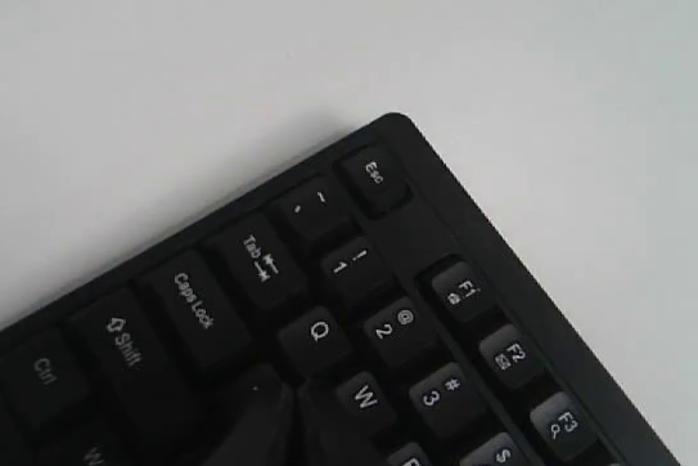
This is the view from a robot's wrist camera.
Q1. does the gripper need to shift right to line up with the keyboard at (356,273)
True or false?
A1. true

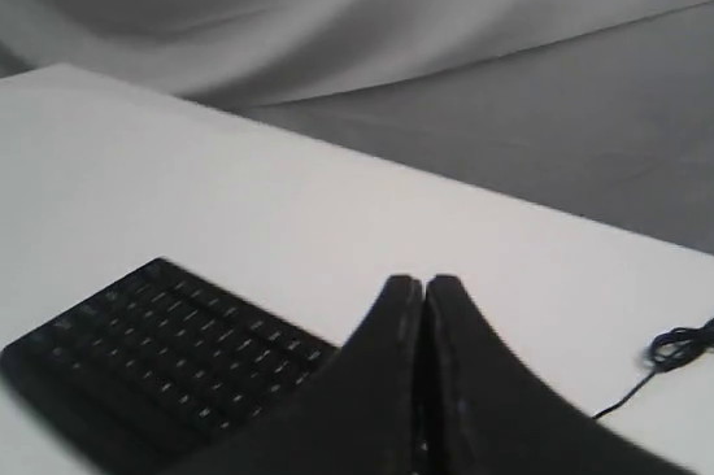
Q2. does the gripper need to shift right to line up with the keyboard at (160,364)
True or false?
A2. false

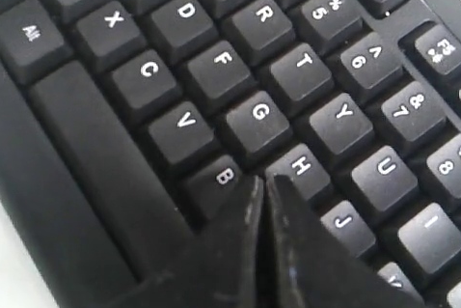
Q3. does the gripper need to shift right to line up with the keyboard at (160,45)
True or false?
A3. false

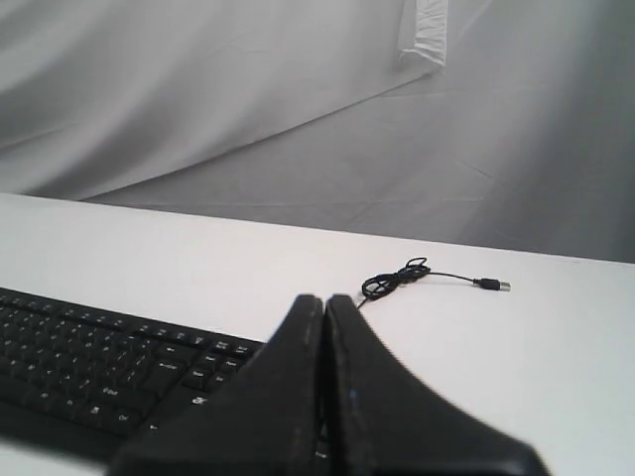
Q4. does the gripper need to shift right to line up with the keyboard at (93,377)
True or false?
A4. false

